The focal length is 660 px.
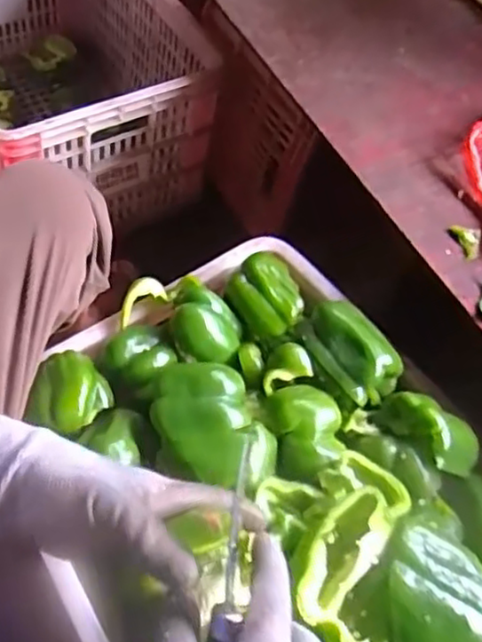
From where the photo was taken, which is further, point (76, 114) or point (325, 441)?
point (76, 114)

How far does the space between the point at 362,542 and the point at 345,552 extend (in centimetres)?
1.4

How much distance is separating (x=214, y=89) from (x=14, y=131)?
0.977 ft

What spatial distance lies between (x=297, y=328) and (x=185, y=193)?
459mm

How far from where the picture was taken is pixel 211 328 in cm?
61.0

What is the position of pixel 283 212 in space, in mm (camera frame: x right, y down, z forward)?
(57, -153, 929)

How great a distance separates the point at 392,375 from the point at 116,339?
0.804 ft

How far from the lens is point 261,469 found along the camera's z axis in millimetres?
539

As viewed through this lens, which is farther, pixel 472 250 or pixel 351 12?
pixel 351 12

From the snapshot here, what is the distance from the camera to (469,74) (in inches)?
31.38

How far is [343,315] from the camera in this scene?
623 mm

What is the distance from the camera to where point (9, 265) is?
46.1 centimetres

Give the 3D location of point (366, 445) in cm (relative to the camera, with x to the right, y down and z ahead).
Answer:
(9.9, 9.8, 59.3)

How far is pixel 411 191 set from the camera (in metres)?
0.699

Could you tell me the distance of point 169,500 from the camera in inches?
16.35

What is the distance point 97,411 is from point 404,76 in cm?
54.0

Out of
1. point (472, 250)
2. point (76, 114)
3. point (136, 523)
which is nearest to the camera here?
point (136, 523)

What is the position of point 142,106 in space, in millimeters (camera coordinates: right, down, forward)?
(-127, -278, 818)

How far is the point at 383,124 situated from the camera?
2.454ft

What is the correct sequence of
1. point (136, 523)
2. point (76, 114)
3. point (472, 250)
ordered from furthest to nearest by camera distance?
point (76, 114)
point (472, 250)
point (136, 523)

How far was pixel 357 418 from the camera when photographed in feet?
1.977

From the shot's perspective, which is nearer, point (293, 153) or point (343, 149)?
point (343, 149)

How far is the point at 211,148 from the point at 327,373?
1.611 feet
